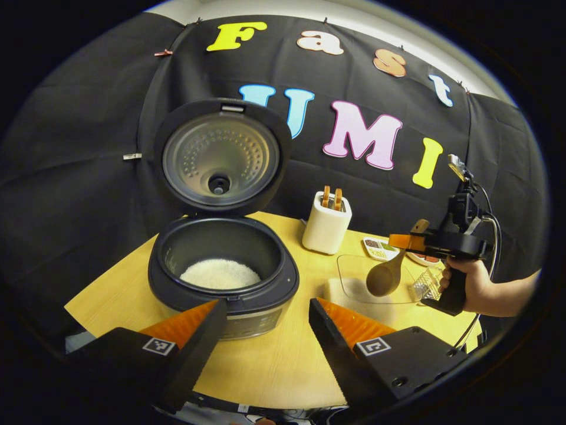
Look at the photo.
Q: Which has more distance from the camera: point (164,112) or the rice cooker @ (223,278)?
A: Point (164,112)
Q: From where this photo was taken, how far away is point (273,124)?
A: 0.256 metres
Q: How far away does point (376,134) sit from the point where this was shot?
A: 0.697 metres
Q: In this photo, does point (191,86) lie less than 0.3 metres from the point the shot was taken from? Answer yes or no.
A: No
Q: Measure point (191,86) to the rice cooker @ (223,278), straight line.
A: 0.929 metres
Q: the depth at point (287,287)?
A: 0.238 metres
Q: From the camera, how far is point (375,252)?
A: 0.610 metres
